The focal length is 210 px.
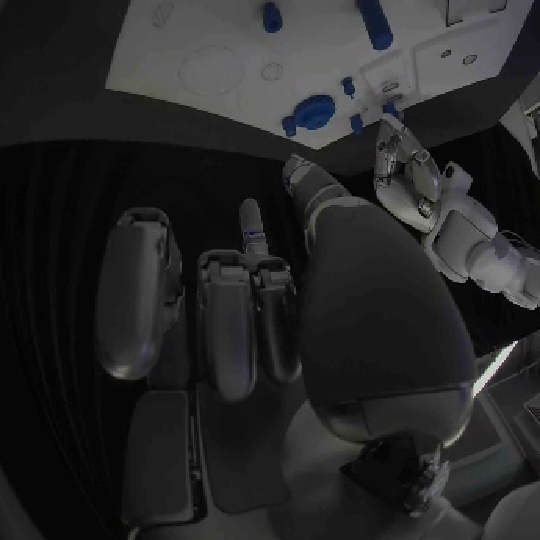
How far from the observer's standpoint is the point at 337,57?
6.42 inches

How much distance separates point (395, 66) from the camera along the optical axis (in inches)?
6.52

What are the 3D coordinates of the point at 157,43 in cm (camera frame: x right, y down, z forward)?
(-9.6, -13.5, 11.3)

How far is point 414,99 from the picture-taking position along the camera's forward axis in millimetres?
243

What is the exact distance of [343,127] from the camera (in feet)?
1.09

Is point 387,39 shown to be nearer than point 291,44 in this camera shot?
Yes

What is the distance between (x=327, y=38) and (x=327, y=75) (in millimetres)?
73

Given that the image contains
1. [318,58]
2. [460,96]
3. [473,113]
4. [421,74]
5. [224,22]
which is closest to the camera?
[224,22]

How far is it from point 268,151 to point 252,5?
29.6cm

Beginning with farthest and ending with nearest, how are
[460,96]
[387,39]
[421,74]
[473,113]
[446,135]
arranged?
1. [446,135]
2. [473,113]
3. [460,96]
4. [421,74]
5. [387,39]

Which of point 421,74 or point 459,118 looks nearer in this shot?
point 421,74

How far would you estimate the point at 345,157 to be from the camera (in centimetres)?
52.4

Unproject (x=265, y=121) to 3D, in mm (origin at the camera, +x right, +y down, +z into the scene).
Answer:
(-11, -170, 271)

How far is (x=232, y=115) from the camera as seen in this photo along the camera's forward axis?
24.0 cm

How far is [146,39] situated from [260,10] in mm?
91

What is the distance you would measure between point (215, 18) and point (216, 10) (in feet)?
0.06

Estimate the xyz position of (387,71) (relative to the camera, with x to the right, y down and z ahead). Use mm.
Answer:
(135, -187, 174)

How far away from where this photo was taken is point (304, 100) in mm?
235

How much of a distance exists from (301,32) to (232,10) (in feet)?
0.19

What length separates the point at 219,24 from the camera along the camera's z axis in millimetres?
114

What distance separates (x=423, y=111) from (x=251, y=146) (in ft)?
1.17

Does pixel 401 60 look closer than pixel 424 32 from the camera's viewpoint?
No

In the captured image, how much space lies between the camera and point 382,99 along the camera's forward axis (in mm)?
236
